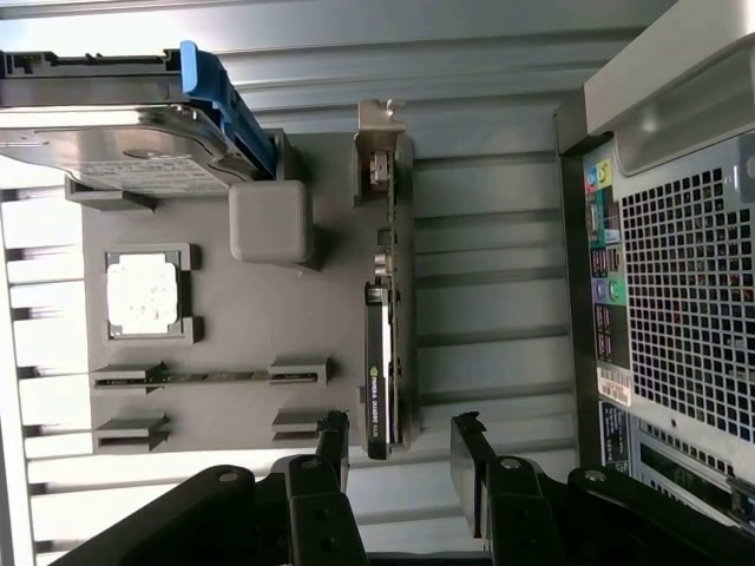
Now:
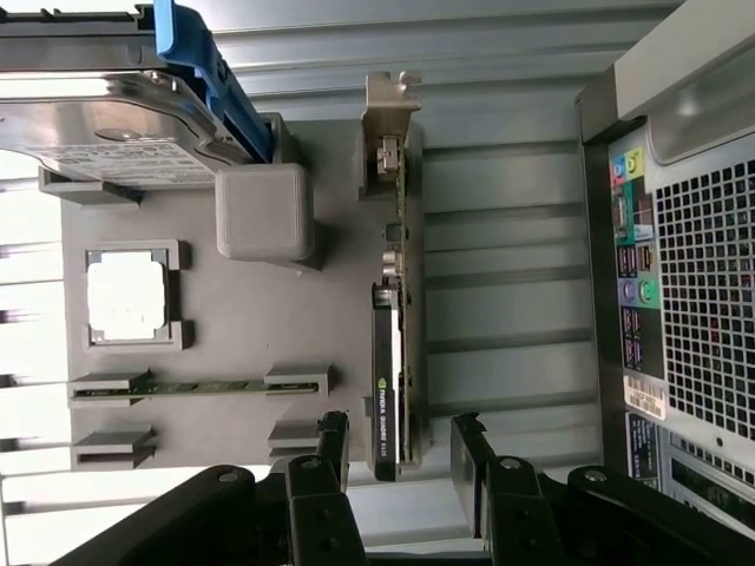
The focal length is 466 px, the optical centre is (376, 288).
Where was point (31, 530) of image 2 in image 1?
[53, 509]
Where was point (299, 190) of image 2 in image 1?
[300, 203]
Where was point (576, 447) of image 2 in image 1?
[554, 433]
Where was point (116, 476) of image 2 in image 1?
[132, 460]
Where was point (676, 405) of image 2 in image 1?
[639, 392]
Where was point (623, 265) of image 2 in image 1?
[596, 266]
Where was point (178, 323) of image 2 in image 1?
[190, 319]
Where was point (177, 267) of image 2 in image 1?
[188, 267]
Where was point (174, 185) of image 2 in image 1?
[185, 194]
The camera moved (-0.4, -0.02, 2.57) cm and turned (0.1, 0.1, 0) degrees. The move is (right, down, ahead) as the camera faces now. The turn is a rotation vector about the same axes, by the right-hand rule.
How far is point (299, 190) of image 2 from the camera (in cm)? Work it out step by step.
In image 1: (300, 203)
Lens distortion: small
With the camera's turn undone = (300, 203) rotated by (-0.1, -0.1, 0) degrees = (299, 204)
Parallax in y = 204 - 190 = 14 px
Pixels from centre = 204 - 288 = -84 px
Depth = (focal length × move down - pixels from centre × move ahead) / parallax = (466 × (-0.02) - (-84) × 2.57) / 14 = (-9.32 - (-215.88)) / 14 = 206.56 / 14 = 14.8 cm
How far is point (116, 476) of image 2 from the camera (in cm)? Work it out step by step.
In image 1: (132, 460)
Lens distortion: small
With the camera's turn undone = (132, 460) rotated by (-0.1, -0.1, 0) degrees = (131, 461)
Parallax in x = 131 - 116 = 15 px
Pixels from centre = 131 - 376 = -245 px
Depth = (focal length × move right - pixels from centre × move ahead) / parallax = (466 × (-0.4) - (-245) × 2.57) / 15 = (-186.4 - (-629.65)) / 15 = 443.25 / 15 = 29.6 cm
